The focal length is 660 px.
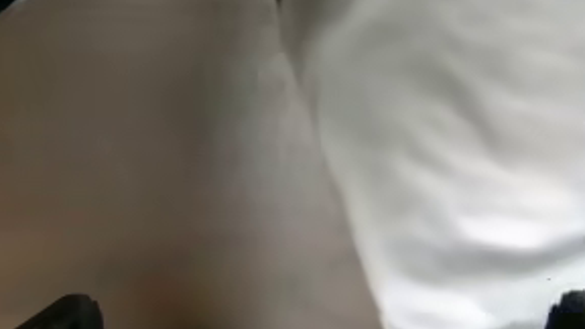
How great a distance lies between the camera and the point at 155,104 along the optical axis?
0.216 metres

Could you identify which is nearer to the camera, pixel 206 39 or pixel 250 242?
pixel 206 39

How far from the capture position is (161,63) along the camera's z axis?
0.674ft

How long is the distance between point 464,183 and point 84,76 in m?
0.139

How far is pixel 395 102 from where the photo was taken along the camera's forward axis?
21.9 centimetres

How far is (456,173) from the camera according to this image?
0.242 metres

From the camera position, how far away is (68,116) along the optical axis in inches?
8.57

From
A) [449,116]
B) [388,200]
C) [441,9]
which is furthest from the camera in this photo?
[388,200]

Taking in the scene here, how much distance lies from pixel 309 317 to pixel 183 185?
0.095m

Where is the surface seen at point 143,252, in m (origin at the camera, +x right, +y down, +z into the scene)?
(-0.058, 0.034, 0.264)

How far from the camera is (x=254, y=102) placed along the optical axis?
21.7 centimetres

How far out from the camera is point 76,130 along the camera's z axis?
0.222m

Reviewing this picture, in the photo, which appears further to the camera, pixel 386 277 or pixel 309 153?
pixel 386 277

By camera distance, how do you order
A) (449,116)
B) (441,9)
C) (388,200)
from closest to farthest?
(441,9) → (449,116) → (388,200)

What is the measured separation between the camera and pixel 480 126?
22.7 centimetres

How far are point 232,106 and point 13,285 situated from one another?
0.125 metres

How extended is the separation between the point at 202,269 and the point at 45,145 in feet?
0.268

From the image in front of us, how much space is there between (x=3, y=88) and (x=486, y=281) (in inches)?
7.49

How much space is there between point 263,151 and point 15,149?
0.083 m

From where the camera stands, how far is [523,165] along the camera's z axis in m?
0.241

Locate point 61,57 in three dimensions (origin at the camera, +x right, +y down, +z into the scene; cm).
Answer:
(-7.0, -3.3, 20.2)

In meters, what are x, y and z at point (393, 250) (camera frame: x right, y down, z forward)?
(0.039, 0.032, 0.256)
